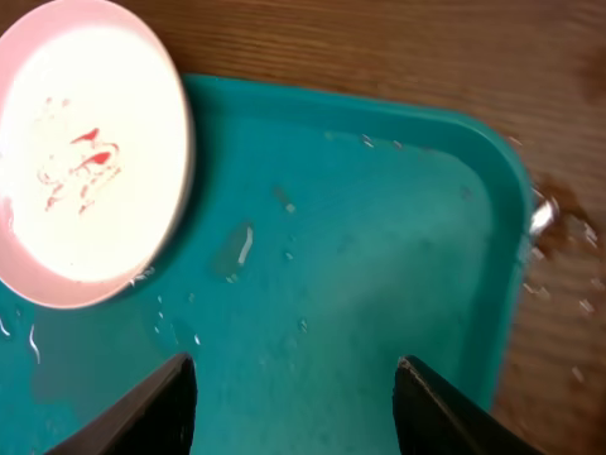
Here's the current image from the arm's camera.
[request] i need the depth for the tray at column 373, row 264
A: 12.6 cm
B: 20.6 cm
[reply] B
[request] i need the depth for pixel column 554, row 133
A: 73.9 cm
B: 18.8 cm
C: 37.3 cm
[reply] B
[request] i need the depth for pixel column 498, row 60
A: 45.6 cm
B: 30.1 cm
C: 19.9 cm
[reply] C
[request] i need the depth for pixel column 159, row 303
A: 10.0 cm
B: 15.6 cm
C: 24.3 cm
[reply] C
